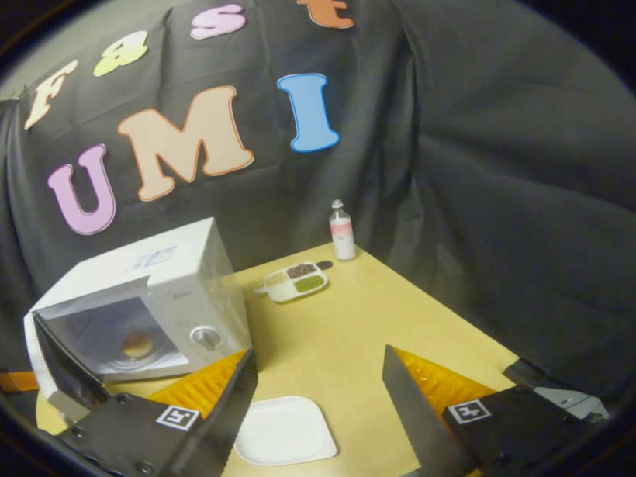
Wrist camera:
Q1. Let me know the depth of the point at <385, 171>.
A1. 81.0 cm

Q2. In this image, which is closer: the point at <256, 256> or the bench at <347, 330>?
A2. the bench at <347, 330>

Q3. Which is at a greater distance from the camera, the point at <180, 190> or the point at <139, 262>?
A3. the point at <180, 190>

Q4. What depth does the camera see the point at <349, 401> at?
A4. 28.4 cm

Q5. How far back is the point at <468, 147> relative to the point at <177, 300>, as seen by the camera?
A5. 34.6 cm

Q6. Can you measure the bench at <347, 330> to the point at <180, 190>?
A6. 59.6 cm

Q7. how far is it the point at <349, 401> to the point at <139, 262>
A7. 40.8 cm

